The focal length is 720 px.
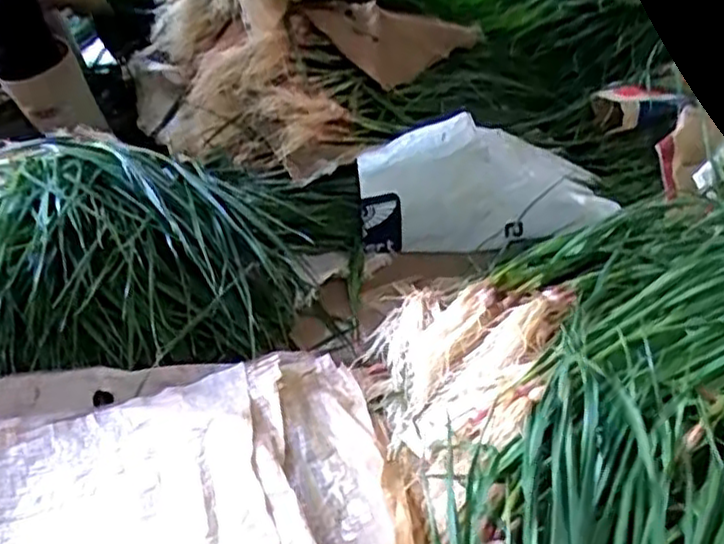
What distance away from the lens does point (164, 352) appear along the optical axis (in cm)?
96.1

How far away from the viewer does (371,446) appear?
78.8 cm

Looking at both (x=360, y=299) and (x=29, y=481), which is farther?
(x=360, y=299)

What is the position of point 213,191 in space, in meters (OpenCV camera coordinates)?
(-0.261, -0.142, 1.270)

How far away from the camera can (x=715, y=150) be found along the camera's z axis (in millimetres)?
1316

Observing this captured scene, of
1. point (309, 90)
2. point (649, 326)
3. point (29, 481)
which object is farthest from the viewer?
point (309, 90)

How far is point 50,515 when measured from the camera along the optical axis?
80.1 cm

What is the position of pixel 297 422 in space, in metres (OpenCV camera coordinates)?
(-0.077, 0.179, 0.859)

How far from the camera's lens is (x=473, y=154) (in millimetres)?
1282

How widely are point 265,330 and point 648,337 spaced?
1.964ft

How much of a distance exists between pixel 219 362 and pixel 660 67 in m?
1.232

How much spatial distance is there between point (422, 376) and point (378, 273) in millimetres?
496

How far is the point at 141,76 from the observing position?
1.673 metres

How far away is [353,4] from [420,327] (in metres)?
0.931

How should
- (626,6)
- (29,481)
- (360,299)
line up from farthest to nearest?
(626,6), (360,299), (29,481)

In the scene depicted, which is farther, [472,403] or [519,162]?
[519,162]

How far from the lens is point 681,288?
0.753 m

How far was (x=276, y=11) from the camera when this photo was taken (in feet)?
4.883

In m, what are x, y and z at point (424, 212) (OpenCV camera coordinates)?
(0.112, -0.107, 1.294)

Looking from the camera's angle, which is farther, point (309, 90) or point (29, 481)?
point (309, 90)

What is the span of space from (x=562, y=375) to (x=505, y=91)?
105.0 cm

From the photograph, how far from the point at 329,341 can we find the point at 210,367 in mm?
192

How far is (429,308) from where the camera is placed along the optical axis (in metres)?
0.871
